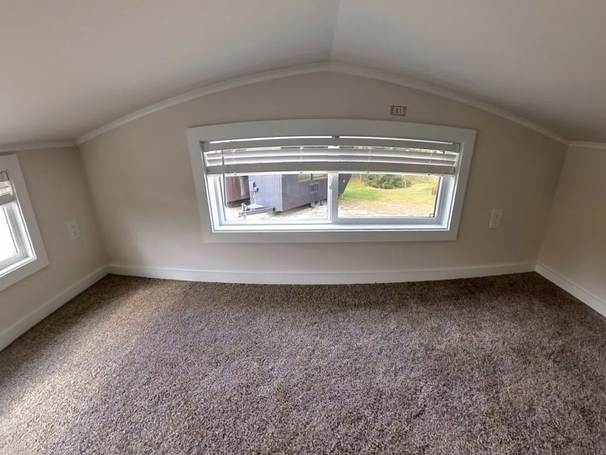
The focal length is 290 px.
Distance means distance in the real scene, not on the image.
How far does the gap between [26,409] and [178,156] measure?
153 cm

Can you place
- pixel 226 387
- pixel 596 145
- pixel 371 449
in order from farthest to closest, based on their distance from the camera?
pixel 596 145
pixel 226 387
pixel 371 449

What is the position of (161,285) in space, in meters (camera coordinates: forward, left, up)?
(2.42, 1.09, -0.46)

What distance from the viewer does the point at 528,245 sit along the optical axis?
229cm

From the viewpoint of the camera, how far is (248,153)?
2.06 m

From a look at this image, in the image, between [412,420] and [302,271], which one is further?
[302,271]

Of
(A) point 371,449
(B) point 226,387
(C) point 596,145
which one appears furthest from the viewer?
(C) point 596,145

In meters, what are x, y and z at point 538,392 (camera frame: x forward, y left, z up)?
(1.31, -1.16, -0.81)

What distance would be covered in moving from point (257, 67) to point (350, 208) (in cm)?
115

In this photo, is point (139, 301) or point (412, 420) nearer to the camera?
point (412, 420)

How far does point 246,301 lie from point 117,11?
5.73ft

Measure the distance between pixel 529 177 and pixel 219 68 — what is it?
227 centimetres

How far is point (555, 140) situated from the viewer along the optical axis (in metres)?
1.99

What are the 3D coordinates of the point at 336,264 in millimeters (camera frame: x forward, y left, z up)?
(2306, -282, -296)

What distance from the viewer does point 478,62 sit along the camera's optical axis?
124 cm

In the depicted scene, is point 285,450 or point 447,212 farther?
point 447,212

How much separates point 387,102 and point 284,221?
44.5 inches

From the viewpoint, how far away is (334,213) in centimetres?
224

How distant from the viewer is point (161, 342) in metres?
1.80

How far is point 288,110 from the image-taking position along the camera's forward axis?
192 centimetres

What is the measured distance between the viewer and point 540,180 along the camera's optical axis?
2.08 metres

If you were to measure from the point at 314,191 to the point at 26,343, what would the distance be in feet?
6.57

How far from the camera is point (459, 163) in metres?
1.99
